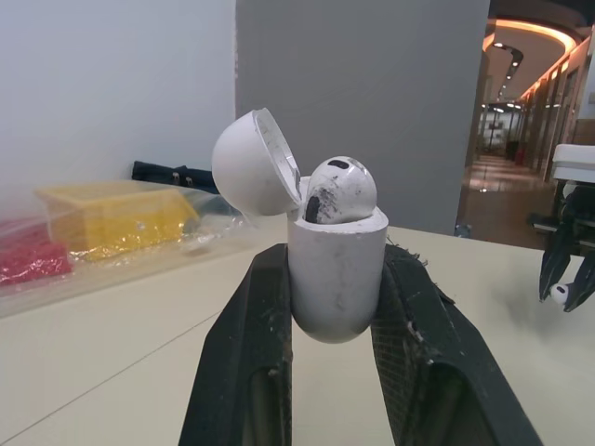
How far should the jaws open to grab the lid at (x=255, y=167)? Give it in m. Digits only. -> 0.017
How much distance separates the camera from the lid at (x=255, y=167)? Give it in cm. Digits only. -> 7.0
